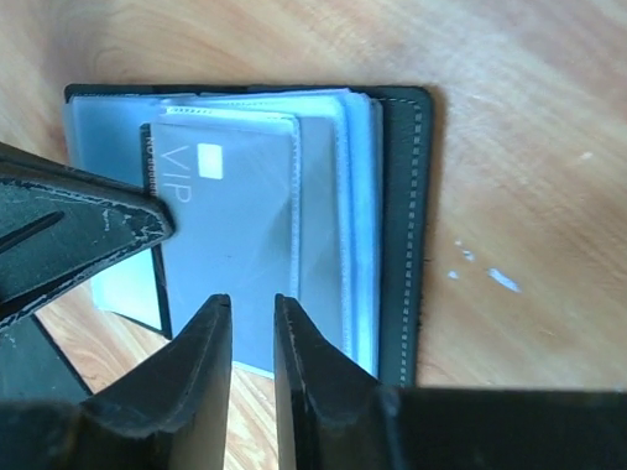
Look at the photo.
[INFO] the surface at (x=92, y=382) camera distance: 27.8 cm
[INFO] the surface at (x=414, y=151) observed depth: 14.6 cm
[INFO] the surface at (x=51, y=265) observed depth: 16.8 cm
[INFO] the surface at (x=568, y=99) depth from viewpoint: 12.8 cm
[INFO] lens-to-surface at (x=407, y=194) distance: 14.9 cm
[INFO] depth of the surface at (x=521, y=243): 14.2 cm
